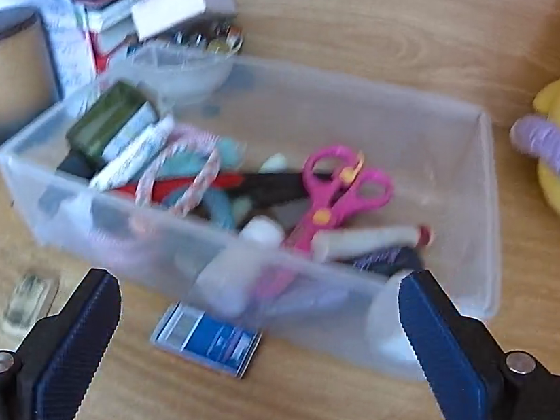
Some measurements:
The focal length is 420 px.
- the green bottle seen at (123, 112) length estimate: 57 millimeters
- the green bottle seen at (123, 112) range from camera: 248 millimeters
